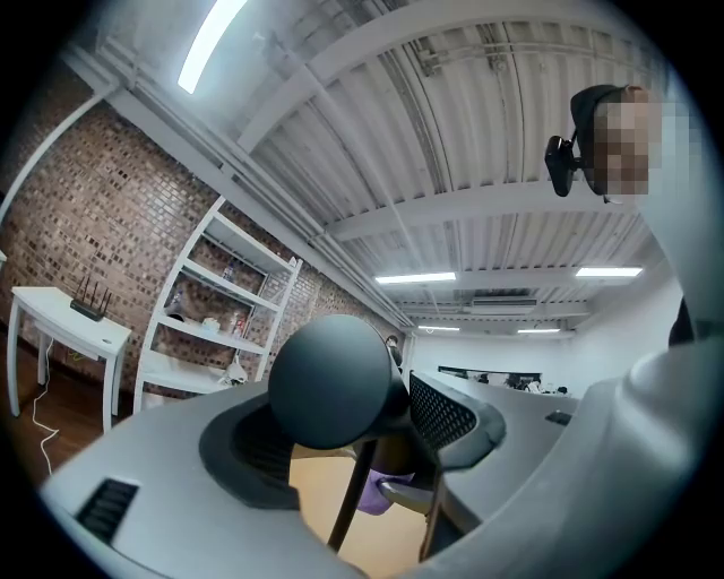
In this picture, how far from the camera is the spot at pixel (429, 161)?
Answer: 1.39 m.
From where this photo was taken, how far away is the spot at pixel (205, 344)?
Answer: Somewhere near 1.38 m.
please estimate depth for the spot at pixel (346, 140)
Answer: Somewhere near 1.40 m.
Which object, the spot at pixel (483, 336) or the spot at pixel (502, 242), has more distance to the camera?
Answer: The spot at pixel (483, 336), it's more distant.
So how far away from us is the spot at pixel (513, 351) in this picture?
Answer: Depth: 3.49 m.
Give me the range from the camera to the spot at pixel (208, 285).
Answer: Depth: 1.44 m.
